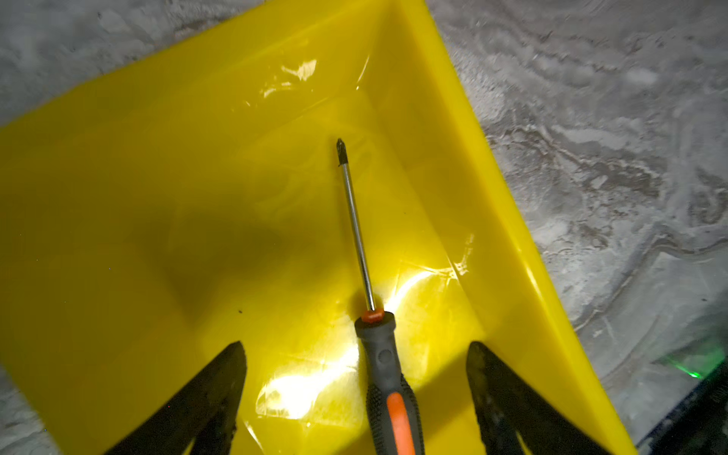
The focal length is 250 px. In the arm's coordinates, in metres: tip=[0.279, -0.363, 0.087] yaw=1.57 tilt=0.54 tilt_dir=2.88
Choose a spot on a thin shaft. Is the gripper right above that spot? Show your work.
Thin shaft: pixel (339, 143)
Spot straight below the gripper: (339, 308)
Gap right in the picture: about -0.001 m
Gap up in the picture: about 0.098 m
Picture right, in the arm's axes = (cos(yaw), sin(yaw)) = (cos(1.57), sin(1.57)) = (0.001, 1.000)
Picture up, in the arm's axes = (-sin(yaw), cos(yaw)) = (-1.000, 0.001)
Move = gap right * picture right + gap up * picture up = -0.001 * (0.001, 1.000) + 0.098 * (-1.000, 0.001) = (-0.098, -0.001) m
Goal = tip + move = (0.279, -0.363) + (-0.098, -0.001) = (0.181, -0.364) m
Length of the move = sqrt((-0.098)^2 + (-0.001)^2) = 0.098 m
Lined up (within 0.02 m)? 0.098 >= 0.02, so no
